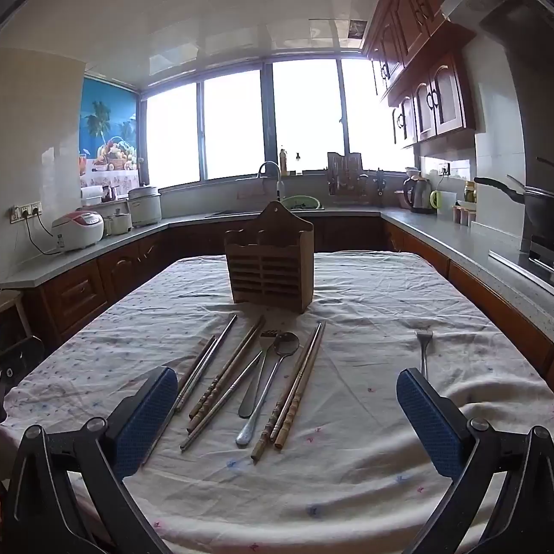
For the kettle to come early in a sideways sweep across the picture, which side should the sweep start on, left or right?
(A) right
(B) left
A
Would cropping away the left half of this picture keep the kettle in view?
(A) yes
(B) no
A
